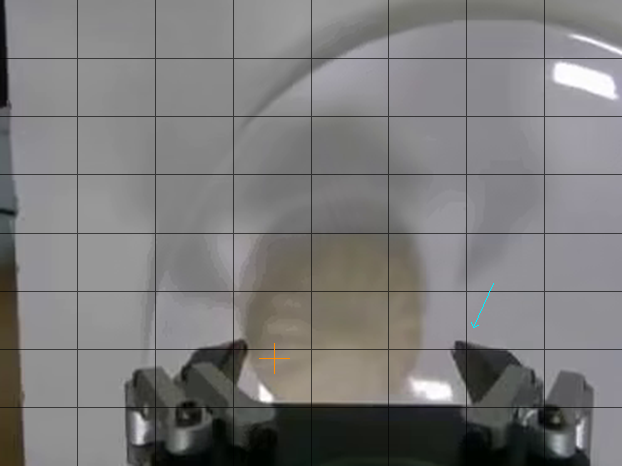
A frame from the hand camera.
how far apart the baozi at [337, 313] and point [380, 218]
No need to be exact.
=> 2 in
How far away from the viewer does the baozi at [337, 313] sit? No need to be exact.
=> 10 in
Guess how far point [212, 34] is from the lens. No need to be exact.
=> 10 in
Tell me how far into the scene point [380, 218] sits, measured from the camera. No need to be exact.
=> 10 in
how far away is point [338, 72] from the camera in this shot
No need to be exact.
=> 9 in
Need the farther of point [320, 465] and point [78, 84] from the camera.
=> point [78, 84]
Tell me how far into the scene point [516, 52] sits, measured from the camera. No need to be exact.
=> 9 in
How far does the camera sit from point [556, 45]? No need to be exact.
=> 9 in
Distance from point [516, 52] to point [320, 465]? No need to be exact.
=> 8 in
